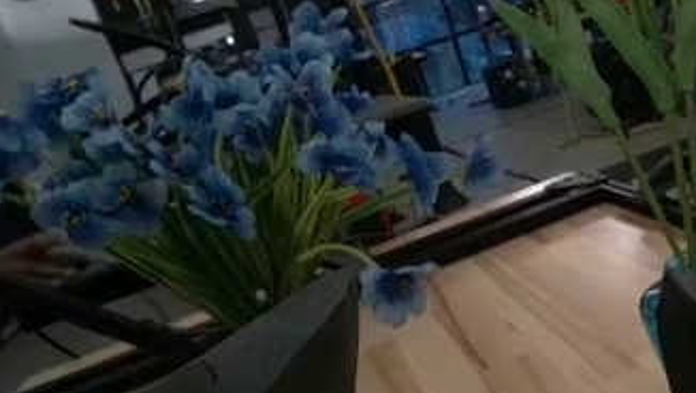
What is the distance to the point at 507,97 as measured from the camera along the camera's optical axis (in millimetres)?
5555

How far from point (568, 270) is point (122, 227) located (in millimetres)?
438

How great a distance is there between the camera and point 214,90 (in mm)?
326

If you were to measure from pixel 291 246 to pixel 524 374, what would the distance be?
0.239 meters

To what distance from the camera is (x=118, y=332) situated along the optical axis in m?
0.742

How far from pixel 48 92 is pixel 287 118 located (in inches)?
4.62

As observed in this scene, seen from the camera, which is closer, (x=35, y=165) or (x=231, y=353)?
(x=231, y=353)

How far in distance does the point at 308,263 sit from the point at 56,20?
5.501m

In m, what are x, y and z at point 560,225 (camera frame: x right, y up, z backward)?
(0.240, -0.033, -0.758)

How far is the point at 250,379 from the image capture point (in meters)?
0.071

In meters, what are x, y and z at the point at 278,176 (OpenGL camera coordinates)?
(-0.030, 0.009, -0.324)

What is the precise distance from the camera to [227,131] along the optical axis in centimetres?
31.9

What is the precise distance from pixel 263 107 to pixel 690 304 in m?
0.245

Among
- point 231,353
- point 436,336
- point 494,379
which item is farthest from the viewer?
point 436,336

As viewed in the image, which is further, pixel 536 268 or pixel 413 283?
pixel 536 268

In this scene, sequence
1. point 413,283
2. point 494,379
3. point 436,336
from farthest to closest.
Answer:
point 436,336
point 494,379
point 413,283

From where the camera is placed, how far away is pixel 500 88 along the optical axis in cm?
553.5

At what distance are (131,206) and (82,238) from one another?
2.5 centimetres

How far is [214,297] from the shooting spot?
36.2cm

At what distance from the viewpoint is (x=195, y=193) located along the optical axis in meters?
0.317

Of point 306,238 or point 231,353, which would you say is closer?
point 231,353

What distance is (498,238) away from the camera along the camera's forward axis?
0.772m

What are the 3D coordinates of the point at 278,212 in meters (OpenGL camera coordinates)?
(-0.031, -0.007, -0.335)
